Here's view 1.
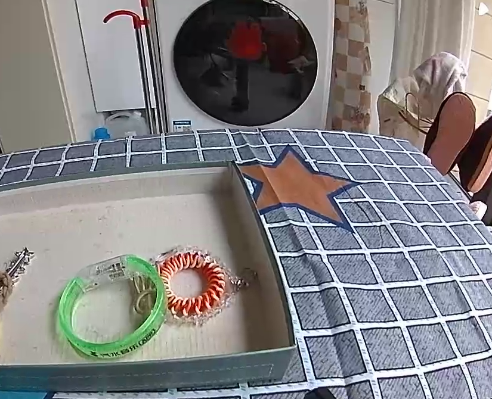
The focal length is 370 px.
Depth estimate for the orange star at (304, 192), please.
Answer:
0.388 meters
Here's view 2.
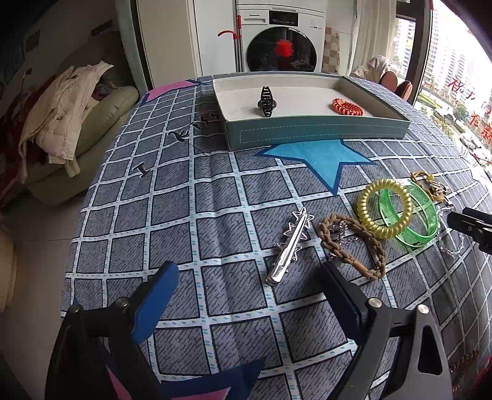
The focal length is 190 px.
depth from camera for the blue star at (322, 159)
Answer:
0.184 meters
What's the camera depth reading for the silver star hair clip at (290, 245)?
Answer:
0.122 meters
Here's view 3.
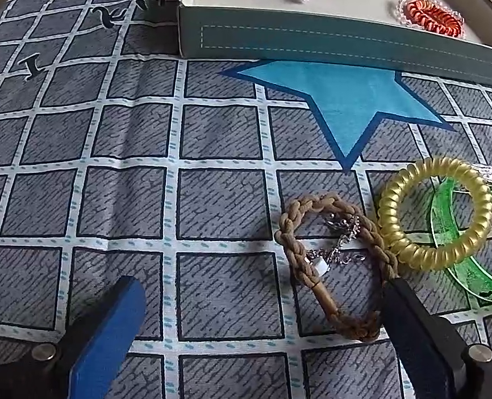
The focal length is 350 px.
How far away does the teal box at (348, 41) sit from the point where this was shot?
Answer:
0.187 meters
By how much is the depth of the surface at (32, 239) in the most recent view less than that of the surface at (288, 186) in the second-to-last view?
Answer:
0.032 meters
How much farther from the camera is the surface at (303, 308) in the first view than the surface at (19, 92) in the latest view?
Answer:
0.080 meters
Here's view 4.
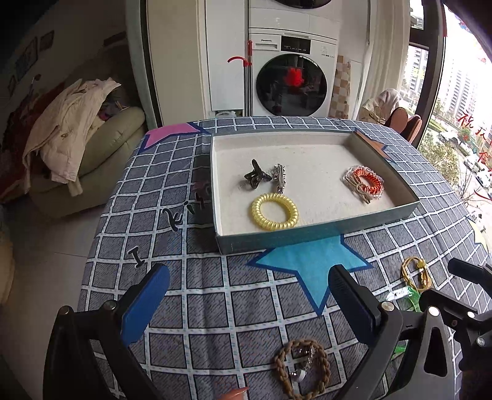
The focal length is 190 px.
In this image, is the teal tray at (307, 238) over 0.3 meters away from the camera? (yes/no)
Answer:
no
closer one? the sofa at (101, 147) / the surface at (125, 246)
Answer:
the surface at (125, 246)
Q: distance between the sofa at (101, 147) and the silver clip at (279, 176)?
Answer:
0.833 meters
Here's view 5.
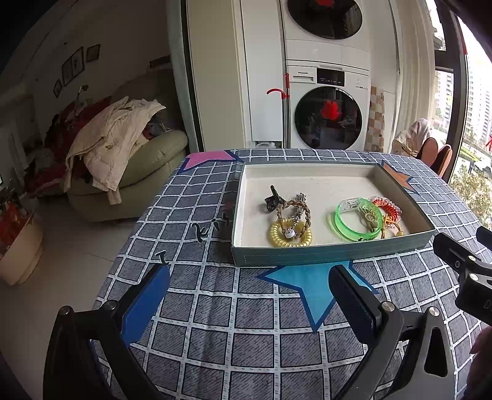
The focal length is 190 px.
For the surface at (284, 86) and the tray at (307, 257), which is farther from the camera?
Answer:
the surface at (284, 86)
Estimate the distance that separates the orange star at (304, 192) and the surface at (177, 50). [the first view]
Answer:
0.986 meters
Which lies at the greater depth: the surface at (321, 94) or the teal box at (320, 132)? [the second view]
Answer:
the surface at (321, 94)
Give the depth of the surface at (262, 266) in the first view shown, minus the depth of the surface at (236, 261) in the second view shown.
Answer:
0.140 meters
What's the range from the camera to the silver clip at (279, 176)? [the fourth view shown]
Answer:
0.262 meters
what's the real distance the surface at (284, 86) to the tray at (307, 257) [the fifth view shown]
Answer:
1.092 meters
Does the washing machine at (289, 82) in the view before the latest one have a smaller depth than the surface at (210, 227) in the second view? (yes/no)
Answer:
no
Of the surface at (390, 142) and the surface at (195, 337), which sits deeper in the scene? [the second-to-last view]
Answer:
the surface at (390, 142)
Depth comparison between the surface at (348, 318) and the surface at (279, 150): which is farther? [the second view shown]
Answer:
the surface at (279, 150)
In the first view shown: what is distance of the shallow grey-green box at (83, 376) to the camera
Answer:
0.169 meters
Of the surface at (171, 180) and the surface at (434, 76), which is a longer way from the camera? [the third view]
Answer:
the surface at (434, 76)
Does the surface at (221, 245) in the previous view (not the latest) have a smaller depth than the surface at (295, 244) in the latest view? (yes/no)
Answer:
yes
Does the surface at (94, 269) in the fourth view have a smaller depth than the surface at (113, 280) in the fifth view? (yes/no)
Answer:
yes
